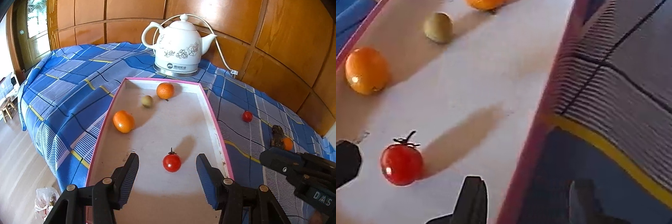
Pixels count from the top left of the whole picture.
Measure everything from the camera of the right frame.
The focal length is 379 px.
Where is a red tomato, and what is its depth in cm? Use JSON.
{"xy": [400, 163], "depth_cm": 21.1}
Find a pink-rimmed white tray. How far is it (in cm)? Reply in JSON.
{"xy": [560, 46], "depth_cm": 22.7}
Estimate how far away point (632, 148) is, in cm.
20.6
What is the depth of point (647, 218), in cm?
17.8
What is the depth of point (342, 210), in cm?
22.3
